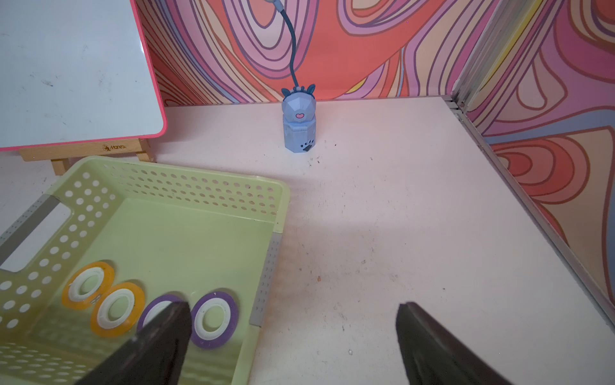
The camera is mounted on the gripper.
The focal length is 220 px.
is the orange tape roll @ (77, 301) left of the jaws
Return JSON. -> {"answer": true}
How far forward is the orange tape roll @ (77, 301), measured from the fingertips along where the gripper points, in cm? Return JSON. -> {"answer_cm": 11.4}
